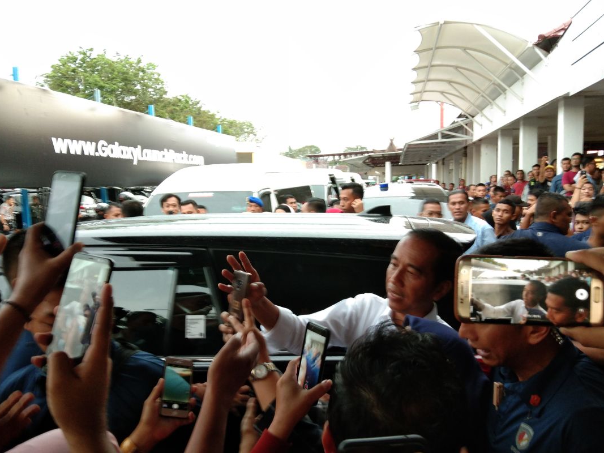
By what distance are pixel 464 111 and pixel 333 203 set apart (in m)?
20.4

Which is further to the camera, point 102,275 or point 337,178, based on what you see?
point 337,178

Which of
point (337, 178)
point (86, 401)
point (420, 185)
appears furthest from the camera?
point (337, 178)

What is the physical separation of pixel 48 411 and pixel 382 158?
41696mm

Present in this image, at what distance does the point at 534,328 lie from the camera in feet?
5.22

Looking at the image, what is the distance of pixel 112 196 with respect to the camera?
1505 cm

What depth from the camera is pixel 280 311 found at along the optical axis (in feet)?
7.68

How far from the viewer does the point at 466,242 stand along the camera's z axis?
3053mm

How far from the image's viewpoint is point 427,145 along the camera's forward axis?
98.6 feet

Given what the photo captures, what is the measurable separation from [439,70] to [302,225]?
61.5 ft

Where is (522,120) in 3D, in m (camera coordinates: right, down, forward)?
(7.56, -3.62, 18.72)

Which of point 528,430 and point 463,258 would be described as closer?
point 463,258

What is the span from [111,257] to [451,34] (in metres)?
14.7

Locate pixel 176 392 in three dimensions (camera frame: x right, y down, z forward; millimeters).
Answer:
(-401, 529, 1718)

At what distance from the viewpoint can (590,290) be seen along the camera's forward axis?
118cm

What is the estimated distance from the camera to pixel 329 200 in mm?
9601

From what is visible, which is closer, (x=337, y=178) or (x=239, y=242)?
(x=239, y=242)

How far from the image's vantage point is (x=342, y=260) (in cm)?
280

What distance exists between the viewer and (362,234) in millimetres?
2872

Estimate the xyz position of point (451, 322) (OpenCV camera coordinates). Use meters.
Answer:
(0.76, 0.49, 2.78)

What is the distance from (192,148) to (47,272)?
19060 mm

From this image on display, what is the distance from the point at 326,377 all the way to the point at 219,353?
1356mm

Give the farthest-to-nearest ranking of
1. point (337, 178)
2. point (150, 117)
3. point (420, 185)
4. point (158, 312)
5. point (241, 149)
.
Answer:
point (241, 149), point (150, 117), point (337, 178), point (420, 185), point (158, 312)
